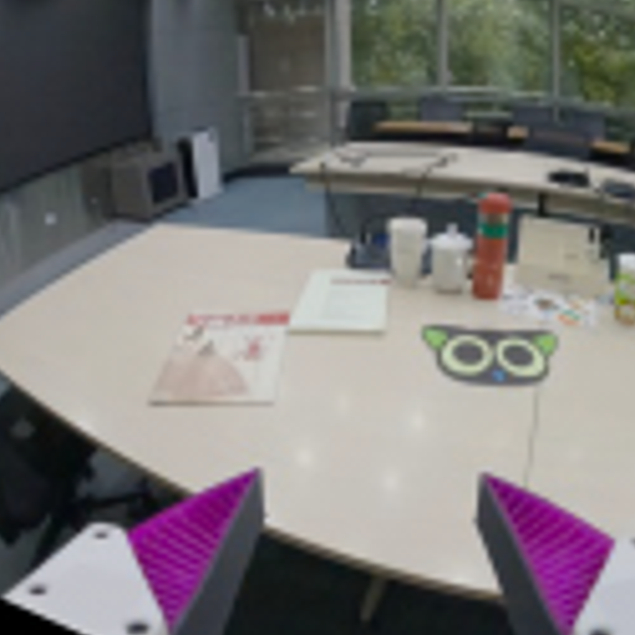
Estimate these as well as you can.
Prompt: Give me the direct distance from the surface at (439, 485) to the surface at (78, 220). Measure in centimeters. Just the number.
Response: 450.3

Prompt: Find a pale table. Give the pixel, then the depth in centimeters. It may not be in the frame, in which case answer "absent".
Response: (287, 449), 58.4 cm

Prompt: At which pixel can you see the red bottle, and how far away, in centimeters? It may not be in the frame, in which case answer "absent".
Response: (495, 246), 82.8 cm

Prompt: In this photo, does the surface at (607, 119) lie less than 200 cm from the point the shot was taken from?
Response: No.

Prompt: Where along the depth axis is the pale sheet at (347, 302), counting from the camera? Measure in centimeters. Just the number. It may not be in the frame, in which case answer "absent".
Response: 91.0

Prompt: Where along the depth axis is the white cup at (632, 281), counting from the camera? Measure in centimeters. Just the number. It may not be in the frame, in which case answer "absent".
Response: 69.7

